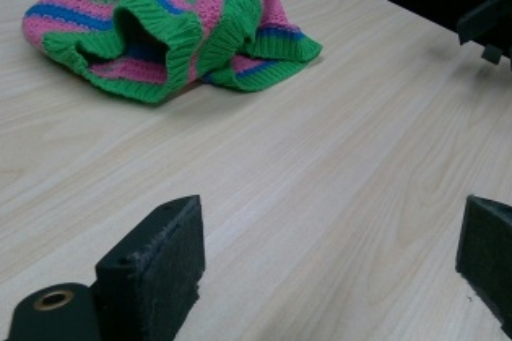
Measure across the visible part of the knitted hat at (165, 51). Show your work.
Actual size: about 19.5 cm
Opposite edges: (43, 51), (319, 51)
Apparent size = 319 - 43 = 276 px
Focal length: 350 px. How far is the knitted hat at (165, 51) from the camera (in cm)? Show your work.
Depth = focal length * actual size / apparent size = 350 * 19.5 / 276 = 24.7 cm
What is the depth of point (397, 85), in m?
0.311
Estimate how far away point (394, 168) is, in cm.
23.4
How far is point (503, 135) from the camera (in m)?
0.296
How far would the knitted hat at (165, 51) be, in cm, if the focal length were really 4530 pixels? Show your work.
Depth = focal length * actual size / apparent size = 4530 * 19.5 / 276 = 320.1 cm
